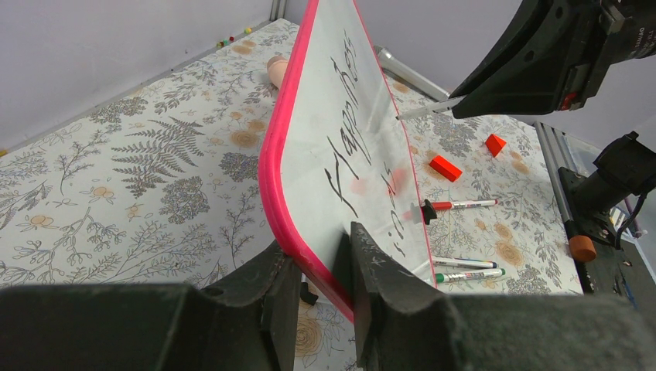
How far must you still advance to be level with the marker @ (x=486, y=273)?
about 10.5 centimetres
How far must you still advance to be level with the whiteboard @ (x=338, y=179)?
about 2.5 centimetres
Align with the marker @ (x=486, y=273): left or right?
right
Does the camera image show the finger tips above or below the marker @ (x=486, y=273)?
above
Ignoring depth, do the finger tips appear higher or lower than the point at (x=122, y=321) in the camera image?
higher
